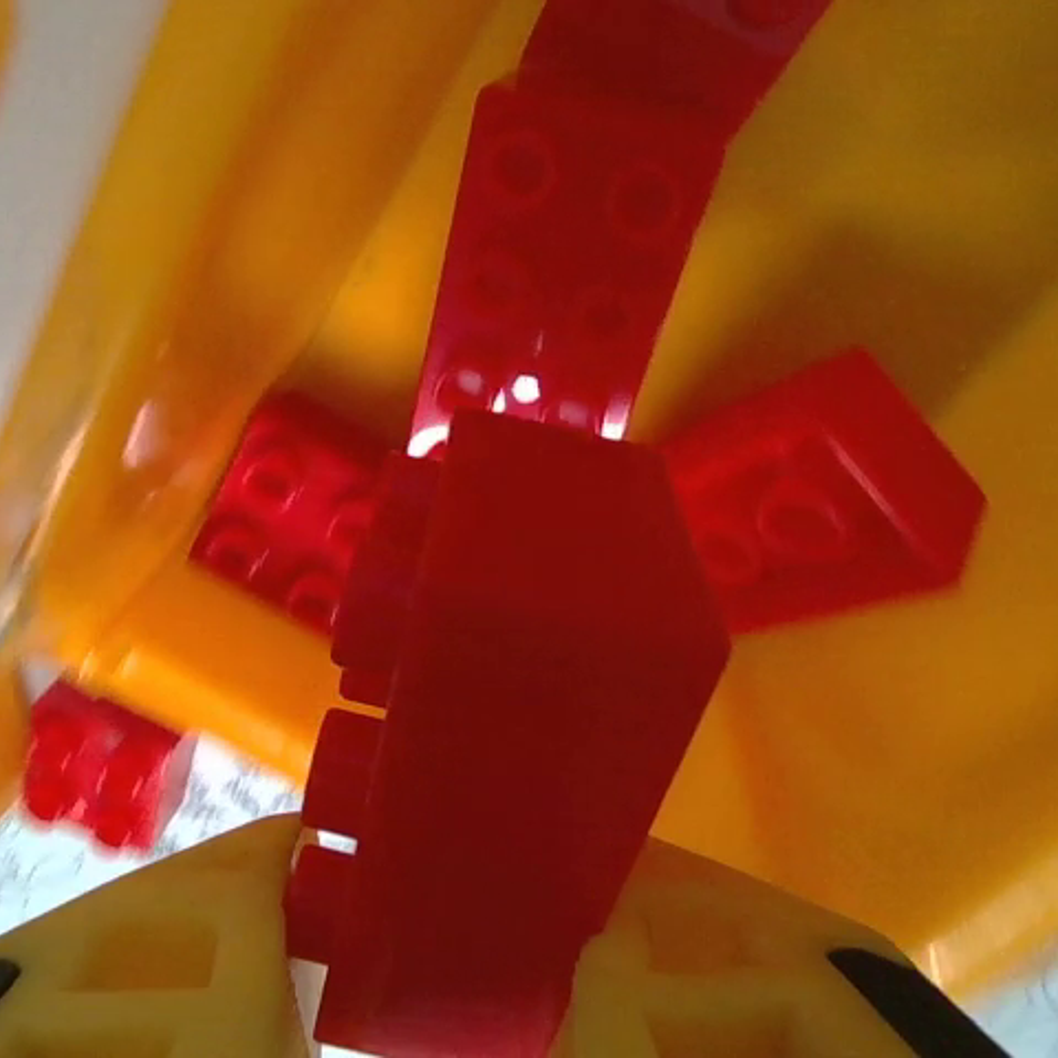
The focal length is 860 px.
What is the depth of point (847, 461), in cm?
11.6
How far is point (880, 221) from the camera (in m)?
0.133
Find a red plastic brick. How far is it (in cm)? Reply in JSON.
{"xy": [825, 501], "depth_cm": 12.2}
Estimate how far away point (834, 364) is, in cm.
12.2
